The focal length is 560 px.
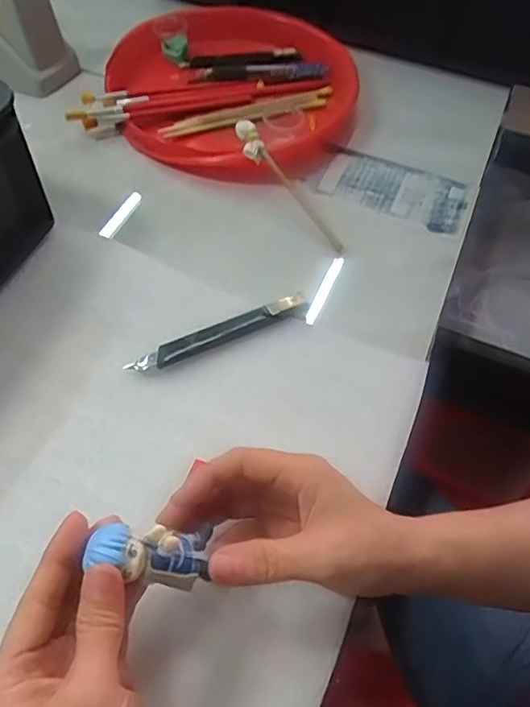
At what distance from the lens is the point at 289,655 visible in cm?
29.4

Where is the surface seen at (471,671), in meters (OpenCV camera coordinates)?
(0.183, 0.282, 0.492)

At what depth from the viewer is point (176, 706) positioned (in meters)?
0.28

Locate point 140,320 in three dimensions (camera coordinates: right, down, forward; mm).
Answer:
(-92, -24, 409)

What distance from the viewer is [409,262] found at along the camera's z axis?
1.568ft

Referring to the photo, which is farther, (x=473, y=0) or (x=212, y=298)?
(x=473, y=0)

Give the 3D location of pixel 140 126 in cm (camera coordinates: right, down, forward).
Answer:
(-12.0, -21.9, 53.4)

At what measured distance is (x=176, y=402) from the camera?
1.235ft

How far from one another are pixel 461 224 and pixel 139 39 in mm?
385

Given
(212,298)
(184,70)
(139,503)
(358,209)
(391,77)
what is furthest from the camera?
(391,77)

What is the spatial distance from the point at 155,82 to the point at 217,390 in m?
0.38

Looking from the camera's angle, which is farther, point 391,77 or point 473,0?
point 391,77

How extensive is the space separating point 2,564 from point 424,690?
1.294ft

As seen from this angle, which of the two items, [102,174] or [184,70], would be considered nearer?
[102,174]

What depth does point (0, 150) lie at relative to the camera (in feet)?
1.30

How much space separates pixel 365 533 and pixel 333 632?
0.07 meters

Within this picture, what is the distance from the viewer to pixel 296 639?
29.7cm

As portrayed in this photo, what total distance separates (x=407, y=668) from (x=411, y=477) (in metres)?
0.20

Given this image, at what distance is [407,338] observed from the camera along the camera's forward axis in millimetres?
425

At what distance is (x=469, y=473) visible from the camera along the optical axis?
3.047 feet

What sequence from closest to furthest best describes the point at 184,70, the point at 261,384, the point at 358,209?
the point at 261,384
the point at 358,209
the point at 184,70

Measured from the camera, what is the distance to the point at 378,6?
75.9 centimetres

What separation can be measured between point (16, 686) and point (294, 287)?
0.33 metres
